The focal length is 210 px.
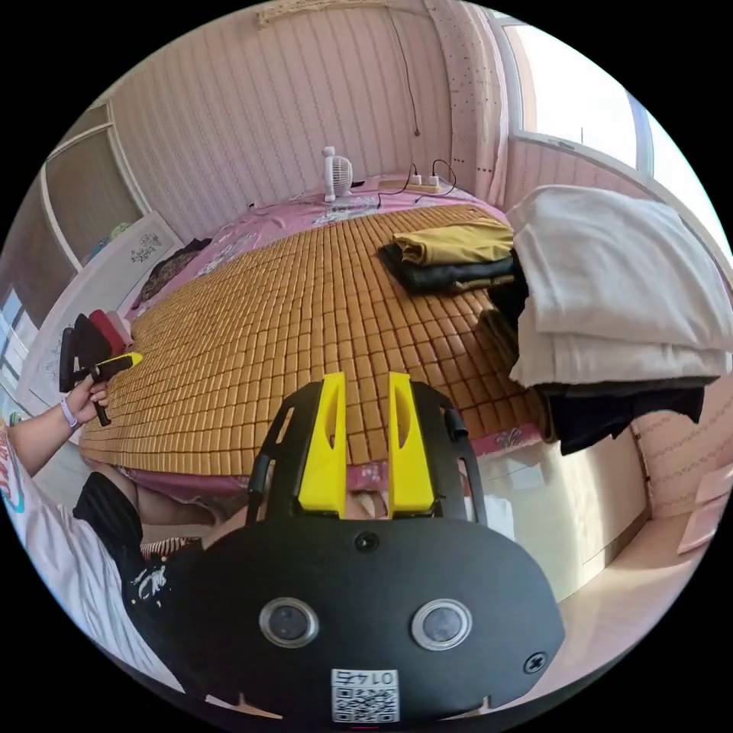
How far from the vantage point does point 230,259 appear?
2.148 feet

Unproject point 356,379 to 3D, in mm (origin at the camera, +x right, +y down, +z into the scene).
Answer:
(-14, 7, 275)

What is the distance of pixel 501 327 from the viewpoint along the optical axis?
256 mm

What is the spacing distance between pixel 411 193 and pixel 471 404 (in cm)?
96.7

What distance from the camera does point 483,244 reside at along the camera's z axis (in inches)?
12.92

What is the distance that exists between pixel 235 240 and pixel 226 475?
3.590ft

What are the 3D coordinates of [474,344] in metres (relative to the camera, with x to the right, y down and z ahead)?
(0.145, -0.040, 0.268)

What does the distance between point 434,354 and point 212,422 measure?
13.55 inches

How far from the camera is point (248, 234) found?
80.2 cm

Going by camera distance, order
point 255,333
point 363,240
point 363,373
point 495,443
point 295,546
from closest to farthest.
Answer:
1. point 295,546
2. point 495,443
3. point 363,373
4. point 255,333
5. point 363,240

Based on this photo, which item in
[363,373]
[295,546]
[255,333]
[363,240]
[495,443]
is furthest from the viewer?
[363,240]

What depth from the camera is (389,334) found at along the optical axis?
30.3 centimetres

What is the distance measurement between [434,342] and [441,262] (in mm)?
148

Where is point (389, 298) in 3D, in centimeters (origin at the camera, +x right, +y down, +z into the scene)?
(3.7, -12.6, 34.4)

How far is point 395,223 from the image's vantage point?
0.535 metres

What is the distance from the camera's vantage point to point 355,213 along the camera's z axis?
0.650 m

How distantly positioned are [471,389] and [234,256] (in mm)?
903

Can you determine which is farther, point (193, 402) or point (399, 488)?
point (193, 402)

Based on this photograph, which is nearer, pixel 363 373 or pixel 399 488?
pixel 399 488

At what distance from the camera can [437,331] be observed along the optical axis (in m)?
0.290

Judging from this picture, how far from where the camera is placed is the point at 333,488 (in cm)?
6.2

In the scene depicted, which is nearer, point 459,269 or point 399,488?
point 399,488

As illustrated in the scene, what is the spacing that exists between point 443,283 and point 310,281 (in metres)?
0.275
